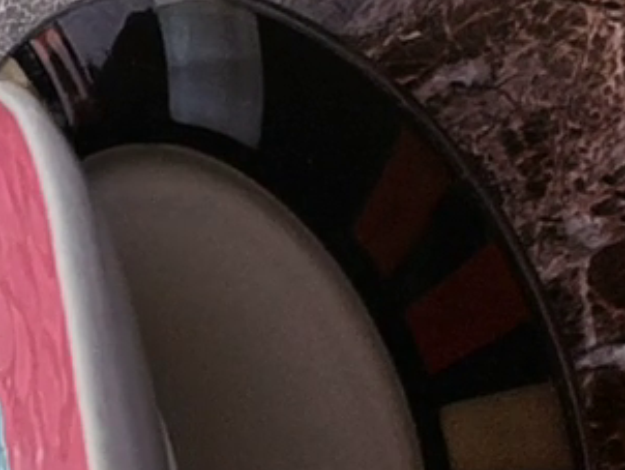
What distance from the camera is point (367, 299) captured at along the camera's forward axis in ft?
0.378

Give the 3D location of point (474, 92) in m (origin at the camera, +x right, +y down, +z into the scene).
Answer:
(0.029, -0.025, 0.120)

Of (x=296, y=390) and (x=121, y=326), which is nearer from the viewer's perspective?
(x=121, y=326)

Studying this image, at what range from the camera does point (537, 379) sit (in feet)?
0.289

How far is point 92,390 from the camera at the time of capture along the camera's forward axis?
0.235ft

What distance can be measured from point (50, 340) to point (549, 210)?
102 millimetres

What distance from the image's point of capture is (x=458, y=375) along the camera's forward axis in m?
0.100

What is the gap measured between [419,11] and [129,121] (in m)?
0.066

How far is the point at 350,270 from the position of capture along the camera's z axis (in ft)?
0.382

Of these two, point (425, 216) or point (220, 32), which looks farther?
point (220, 32)

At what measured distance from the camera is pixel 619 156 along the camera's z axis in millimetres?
105

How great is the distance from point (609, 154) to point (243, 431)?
8.6cm

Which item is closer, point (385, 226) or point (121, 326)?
point (121, 326)

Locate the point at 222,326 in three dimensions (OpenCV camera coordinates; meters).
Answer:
(-0.018, 0.018, 0.140)

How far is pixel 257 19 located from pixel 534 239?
58 mm

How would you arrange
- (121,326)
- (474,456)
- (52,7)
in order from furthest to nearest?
(52,7) > (474,456) > (121,326)

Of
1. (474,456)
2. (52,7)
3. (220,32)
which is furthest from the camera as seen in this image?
(52,7)

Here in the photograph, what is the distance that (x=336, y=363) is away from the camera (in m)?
0.122

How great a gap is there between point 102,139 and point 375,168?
0.078m

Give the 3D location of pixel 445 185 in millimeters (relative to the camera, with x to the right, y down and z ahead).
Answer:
(18, -7, 95)

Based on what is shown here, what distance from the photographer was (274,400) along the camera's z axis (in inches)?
5.22

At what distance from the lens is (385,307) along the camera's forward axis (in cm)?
11.2
